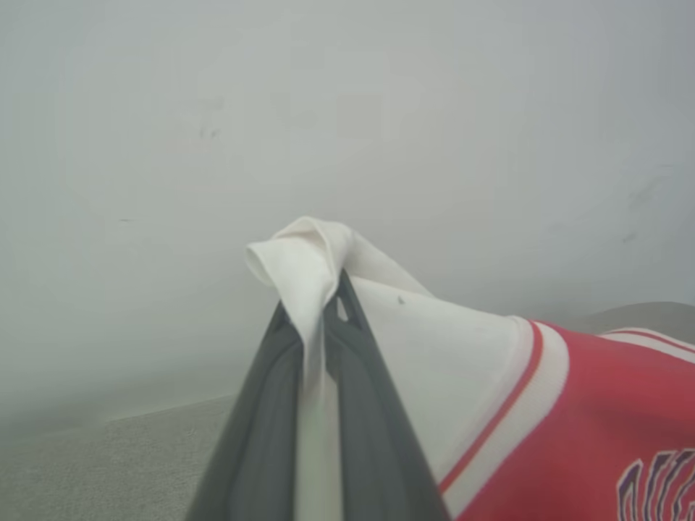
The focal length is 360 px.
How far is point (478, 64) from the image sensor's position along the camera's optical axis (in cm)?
42.5

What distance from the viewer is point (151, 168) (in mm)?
386

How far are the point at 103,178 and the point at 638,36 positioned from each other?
701mm

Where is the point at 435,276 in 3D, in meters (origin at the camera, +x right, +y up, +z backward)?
(0.137, -0.025, -0.561)

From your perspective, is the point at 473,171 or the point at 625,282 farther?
the point at 625,282

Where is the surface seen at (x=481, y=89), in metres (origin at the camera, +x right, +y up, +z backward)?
(0.168, 0.215, -0.440)

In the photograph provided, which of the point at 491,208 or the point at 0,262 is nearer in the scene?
the point at 0,262

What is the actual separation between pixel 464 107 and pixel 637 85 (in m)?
0.278

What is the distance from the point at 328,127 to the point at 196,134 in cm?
14.9

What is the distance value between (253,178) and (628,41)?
0.529m

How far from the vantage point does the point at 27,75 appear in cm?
31.8

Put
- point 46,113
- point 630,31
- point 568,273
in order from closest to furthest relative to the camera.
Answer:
point 46,113 → point 630,31 → point 568,273

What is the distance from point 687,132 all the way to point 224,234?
733mm

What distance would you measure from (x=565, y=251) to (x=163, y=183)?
622 mm

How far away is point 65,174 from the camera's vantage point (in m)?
0.367

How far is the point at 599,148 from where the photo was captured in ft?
1.727

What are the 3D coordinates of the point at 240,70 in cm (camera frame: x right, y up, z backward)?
(-11.4, 20.3, -36.5)

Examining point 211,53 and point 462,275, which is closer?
point 211,53

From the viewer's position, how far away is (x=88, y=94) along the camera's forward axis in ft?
1.111

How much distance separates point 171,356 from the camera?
51.3 cm

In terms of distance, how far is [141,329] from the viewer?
47.9cm

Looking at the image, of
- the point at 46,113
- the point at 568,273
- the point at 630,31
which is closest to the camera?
the point at 46,113

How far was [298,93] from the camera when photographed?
39.0 cm
